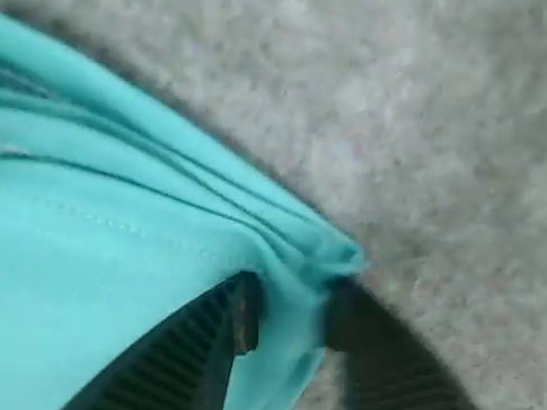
Query: Is point x=380, y=169 more distant from the camera than 200 mm? (Y/N)
Result: N
Query: depth of point x=417, y=163
In mm, please.
Result: 123
Query: How far back from the lens is point x=23, y=193? In mm, please.
Result: 106
Query: Point x=417, y=163 from point x=181, y=33, distance? In mm, please.
Result: 62
Query: Compute the depth of point x=51, y=140 in camera coordinates. In mm, please.
Result: 104
Query: Distance of point x=245, y=110 from the lens? In mm, please.
Result: 113
Query: Along the viewing direction, how far away is point x=181, y=33? In mm, please.
Result: 107
Query: Judging from the image, how far is point x=51, y=140 from point x=23, y=193? In mm, please.
Result: 13
